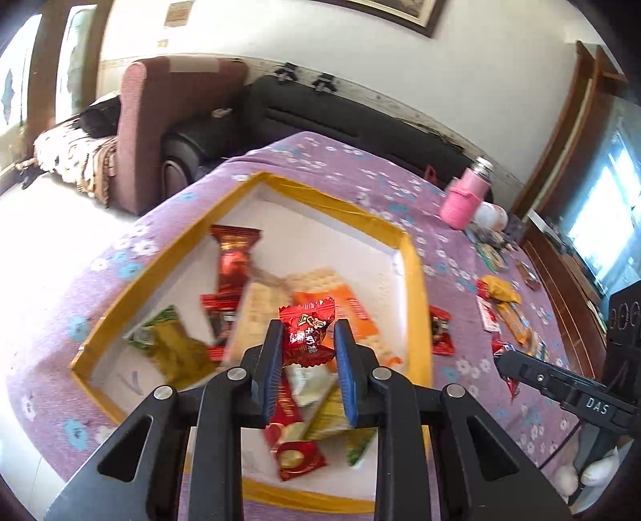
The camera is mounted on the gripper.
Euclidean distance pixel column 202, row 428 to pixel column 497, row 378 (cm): 36
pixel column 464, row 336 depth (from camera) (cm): 27
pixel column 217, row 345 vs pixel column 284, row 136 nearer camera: pixel column 217, row 345
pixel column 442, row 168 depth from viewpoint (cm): 138
